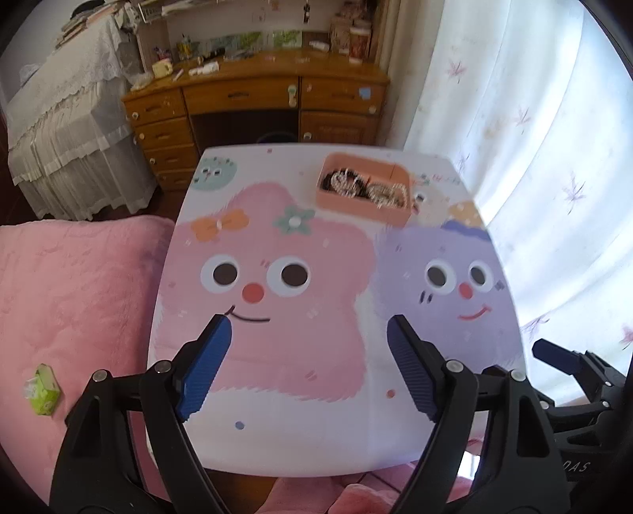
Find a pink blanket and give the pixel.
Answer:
(79, 301)

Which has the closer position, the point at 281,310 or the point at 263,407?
the point at 263,407

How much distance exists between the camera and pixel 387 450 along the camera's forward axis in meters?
0.24

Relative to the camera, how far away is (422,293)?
0.37m

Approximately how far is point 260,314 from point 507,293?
0.48m

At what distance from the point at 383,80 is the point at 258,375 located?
3.316 feet

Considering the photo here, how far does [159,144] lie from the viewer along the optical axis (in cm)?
99.3

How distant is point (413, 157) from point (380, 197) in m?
0.24

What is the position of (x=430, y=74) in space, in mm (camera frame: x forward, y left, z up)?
(466, -317, 461)

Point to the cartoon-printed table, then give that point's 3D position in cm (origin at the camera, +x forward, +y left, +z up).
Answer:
(301, 431), at (26.2, 1.3, -25.0)

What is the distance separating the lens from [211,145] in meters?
1.17

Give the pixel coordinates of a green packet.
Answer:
[42,390]

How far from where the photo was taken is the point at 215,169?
20.33 inches

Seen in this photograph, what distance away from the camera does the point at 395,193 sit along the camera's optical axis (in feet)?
1.53

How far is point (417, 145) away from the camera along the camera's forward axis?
0.65 metres

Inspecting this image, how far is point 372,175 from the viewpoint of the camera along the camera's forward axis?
0.51m

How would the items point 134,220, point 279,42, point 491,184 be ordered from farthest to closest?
point 279,42, point 134,220, point 491,184

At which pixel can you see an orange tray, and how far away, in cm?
[348, 206], 43.4 cm

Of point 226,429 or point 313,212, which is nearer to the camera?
point 226,429

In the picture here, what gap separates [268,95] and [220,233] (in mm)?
714

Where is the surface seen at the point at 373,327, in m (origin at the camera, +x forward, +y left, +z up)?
(0.344, -0.094, -0.120)
